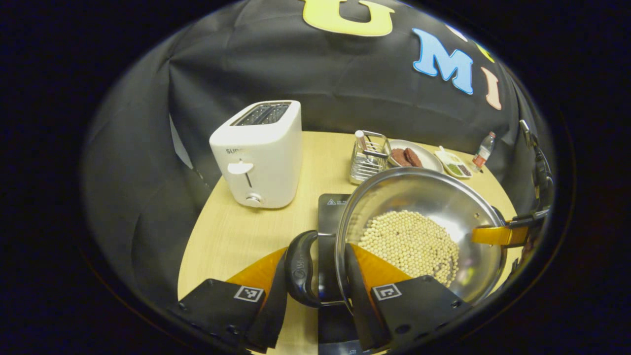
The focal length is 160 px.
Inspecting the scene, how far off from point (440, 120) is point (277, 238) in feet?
2.527

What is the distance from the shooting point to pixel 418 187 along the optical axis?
219mm

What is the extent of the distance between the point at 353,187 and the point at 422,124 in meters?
0.474

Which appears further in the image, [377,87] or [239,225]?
[377,87]

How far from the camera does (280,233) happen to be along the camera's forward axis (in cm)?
26.6

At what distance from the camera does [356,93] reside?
452mm

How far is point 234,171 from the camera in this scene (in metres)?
0.199

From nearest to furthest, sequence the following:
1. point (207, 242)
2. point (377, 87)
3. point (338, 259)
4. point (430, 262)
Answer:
point (338, 259), point (430, 262), point (207, 242), point (377, 87)

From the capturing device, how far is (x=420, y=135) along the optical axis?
1.795 ft

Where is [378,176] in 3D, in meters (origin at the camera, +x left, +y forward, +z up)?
(-0.084, 0.199, 0.005)

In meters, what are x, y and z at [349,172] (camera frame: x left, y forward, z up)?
(-0.082, 0.376, 0.018)

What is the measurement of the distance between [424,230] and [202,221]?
41.7 cm

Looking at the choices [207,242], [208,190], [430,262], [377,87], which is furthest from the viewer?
[208,190]

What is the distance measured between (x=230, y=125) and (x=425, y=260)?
1.266ft

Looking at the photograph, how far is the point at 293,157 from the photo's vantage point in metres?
0.269

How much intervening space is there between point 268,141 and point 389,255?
237mm

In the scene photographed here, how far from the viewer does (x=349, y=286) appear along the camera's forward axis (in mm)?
85

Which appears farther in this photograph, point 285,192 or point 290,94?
point 290,94

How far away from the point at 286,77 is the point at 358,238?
1.749 ft

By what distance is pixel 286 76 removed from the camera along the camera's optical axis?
15.81 inches

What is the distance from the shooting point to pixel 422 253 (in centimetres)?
16.7

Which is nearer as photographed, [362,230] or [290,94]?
[362,230]

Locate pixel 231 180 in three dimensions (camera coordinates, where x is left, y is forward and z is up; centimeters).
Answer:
(14.1, 23.7, -0.2)
